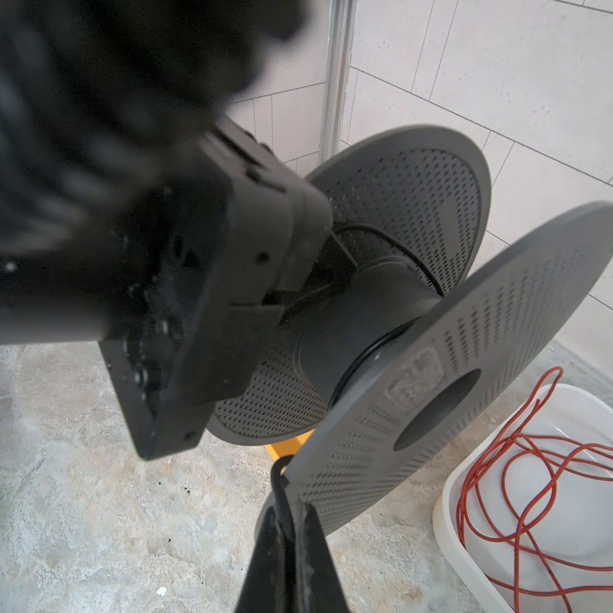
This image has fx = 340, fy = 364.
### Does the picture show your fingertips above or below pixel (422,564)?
above

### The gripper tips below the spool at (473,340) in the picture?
yes

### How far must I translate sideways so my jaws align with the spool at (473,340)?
right: 6.1cm

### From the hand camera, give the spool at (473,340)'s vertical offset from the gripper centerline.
up: 3.4cm

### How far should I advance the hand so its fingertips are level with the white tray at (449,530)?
approximately 13.3cm

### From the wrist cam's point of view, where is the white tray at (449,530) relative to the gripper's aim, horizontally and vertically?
right: 14.0cm, down: 19.6cm

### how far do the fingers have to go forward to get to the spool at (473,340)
approximately 3.7cm

